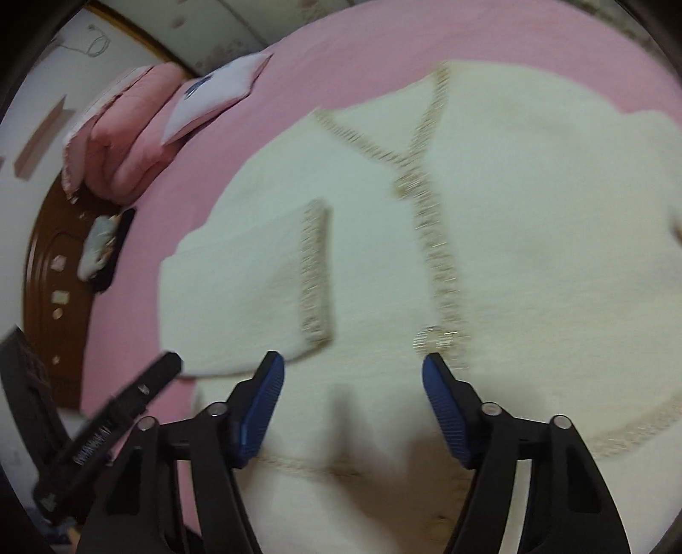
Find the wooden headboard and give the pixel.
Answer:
(51, 272)

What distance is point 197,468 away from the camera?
45 millimetres

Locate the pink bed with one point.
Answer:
(383, 38)

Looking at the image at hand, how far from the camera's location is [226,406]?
7.4cm

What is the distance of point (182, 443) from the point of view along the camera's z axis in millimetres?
56

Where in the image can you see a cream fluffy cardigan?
[511,222]

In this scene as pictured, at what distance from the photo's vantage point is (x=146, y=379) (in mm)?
140

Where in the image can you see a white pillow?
[217,93]

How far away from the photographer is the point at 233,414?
7.2cm
